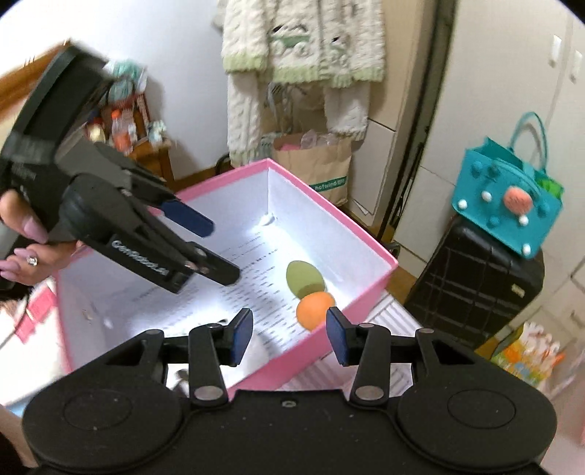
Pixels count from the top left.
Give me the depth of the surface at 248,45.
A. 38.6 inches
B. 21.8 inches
B.
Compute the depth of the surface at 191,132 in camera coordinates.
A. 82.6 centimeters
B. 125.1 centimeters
B.
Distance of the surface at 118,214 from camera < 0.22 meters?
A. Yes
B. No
A.
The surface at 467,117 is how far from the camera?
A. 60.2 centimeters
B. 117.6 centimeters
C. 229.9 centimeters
A.
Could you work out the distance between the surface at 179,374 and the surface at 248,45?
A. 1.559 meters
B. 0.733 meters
B.
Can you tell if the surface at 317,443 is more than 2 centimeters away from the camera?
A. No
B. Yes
B.
